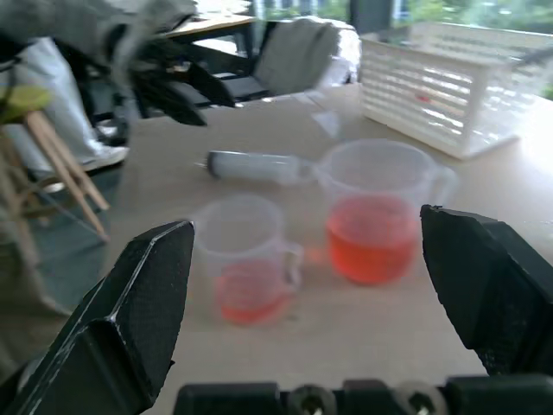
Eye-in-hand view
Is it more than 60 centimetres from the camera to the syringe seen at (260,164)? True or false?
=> false
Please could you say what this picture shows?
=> It shows a slightly blurry view from a gripper over a table with two jugs of red liquid, a syringe and a white plastic basket.
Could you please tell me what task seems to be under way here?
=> Possibly transferring or measuring liquid
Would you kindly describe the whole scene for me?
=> A gripper's dark jaws frame a light tabletop holding two clear jugs with red liquid and a large plastic syringe. A white slatted basket stands at the back of the table on the right. Behind it are chairs, a stool with wooden legs, and windows with greenery outside.
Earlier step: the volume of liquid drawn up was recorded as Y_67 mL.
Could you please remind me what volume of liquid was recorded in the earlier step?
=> The recorded volume was Y_67 mL.
